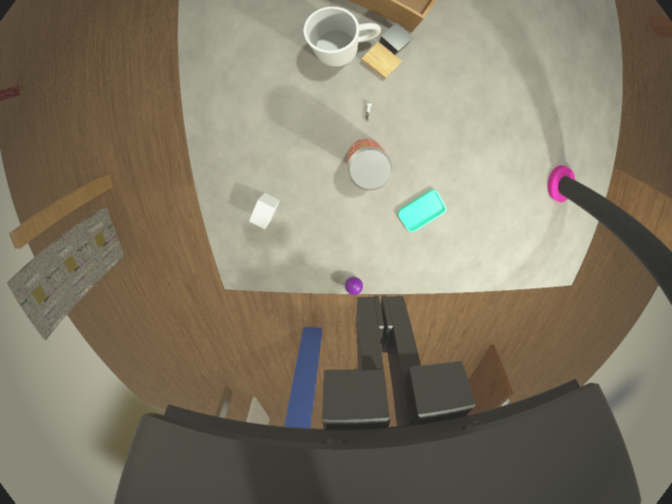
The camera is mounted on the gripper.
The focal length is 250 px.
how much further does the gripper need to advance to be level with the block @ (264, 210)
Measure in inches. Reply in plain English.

Approx. 14.3 inches.

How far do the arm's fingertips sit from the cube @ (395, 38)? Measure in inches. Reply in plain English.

Something like 16.8 inches.

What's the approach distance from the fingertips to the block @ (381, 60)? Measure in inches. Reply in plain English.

15.2 inches or so.

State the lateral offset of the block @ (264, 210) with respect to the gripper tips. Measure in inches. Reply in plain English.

6.3 inches to the left, approximately.

